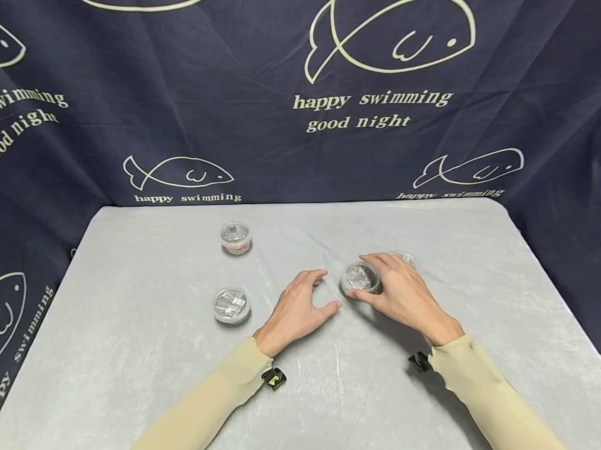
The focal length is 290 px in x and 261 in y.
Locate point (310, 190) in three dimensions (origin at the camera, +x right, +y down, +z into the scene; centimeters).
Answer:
(2.1, -9.0, 68.8)

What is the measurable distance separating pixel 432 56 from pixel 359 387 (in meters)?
0.577

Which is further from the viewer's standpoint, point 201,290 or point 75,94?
point 201,290

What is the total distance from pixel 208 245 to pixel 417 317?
0.441m

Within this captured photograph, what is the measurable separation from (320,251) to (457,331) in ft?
0.985

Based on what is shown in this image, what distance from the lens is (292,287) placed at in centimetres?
49.7

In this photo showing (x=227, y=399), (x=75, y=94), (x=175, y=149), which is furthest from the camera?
(x=175, y=149)

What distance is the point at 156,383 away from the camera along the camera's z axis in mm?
476

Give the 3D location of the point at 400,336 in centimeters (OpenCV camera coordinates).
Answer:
(17.8, 22.4, 55.0)

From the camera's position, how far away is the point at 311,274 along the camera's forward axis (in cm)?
52.5

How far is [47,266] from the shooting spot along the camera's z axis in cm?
54.1

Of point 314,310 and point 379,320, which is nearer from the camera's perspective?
point 314,310

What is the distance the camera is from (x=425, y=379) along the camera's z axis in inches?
19.91

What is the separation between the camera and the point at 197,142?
0.535m

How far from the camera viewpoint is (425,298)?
456 mm

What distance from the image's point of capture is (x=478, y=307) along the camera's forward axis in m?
0.588

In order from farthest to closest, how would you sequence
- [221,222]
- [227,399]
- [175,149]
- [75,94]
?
[221,222] → [175,149] → [75,94] → [227,399]

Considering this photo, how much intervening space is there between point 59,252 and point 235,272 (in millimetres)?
376

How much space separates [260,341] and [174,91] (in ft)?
1.458

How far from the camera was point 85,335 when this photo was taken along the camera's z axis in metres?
0.515

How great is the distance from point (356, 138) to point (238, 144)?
0.220 metres

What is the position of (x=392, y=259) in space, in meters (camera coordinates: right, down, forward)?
(0.156, 0.065, 0.519)
